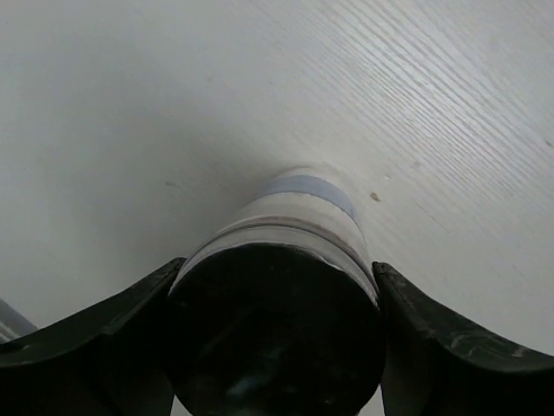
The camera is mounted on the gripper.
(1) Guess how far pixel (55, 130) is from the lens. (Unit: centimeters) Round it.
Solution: I'd estimate 26 cm.
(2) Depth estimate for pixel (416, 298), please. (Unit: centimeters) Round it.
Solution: Its depth is about 11 cm.
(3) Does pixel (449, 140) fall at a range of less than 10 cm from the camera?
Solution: no
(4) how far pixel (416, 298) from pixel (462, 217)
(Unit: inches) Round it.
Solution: Around 7 in, point to point.
